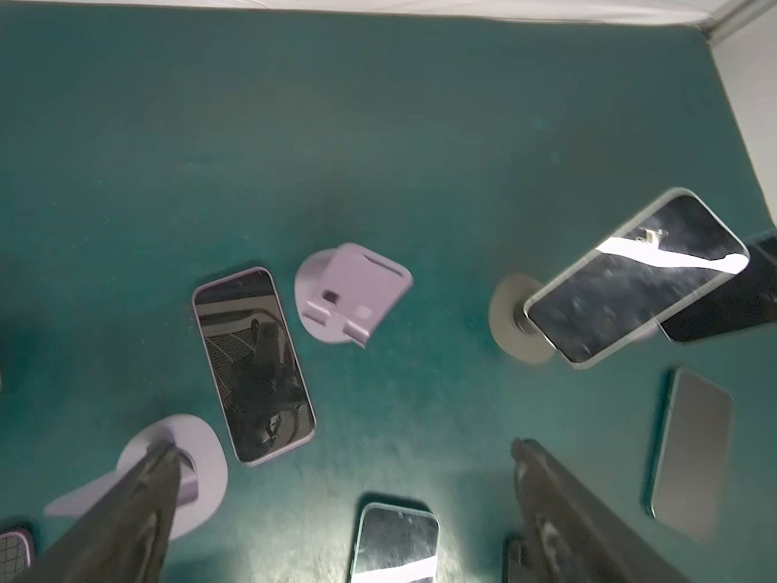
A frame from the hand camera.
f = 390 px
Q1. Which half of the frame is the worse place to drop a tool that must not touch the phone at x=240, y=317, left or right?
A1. left

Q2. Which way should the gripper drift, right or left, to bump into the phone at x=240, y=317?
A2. left

